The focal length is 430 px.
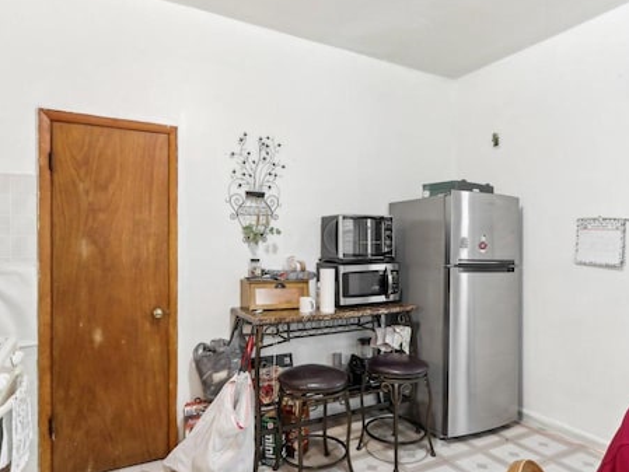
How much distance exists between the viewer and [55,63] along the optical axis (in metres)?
2.47

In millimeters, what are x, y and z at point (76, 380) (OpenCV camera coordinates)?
(-1338, 812, 2499)

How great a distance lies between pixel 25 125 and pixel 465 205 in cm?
265

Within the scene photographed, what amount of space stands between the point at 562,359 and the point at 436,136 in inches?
80.5

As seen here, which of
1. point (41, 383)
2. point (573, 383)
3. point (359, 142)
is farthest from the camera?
point (359, 142)

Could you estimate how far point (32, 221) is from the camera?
241 centimetres

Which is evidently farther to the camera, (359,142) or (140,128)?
(359,142)

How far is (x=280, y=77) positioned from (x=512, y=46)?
5.84ft

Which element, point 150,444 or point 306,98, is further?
point 306,98

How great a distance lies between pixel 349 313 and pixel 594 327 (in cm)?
162

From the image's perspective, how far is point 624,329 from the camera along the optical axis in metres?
2.59

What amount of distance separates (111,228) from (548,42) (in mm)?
3253

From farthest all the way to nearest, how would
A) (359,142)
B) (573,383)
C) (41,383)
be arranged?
(359,142) > (573,383) > (41,383)

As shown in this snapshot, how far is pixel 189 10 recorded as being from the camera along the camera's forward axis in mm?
2797

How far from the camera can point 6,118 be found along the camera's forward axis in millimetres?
2373

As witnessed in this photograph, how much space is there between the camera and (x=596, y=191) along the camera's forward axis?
2760mm

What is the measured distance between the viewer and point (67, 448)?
2.48 m

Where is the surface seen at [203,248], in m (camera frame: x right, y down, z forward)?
(-0.71, 0.08, 2.83)

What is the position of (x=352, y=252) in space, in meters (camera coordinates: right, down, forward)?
(0.26, 0.11, 2.95)

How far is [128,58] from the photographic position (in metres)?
2.63

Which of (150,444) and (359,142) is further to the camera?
(359,142)

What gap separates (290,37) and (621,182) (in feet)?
8.01

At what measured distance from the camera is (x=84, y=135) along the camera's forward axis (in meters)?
2.53
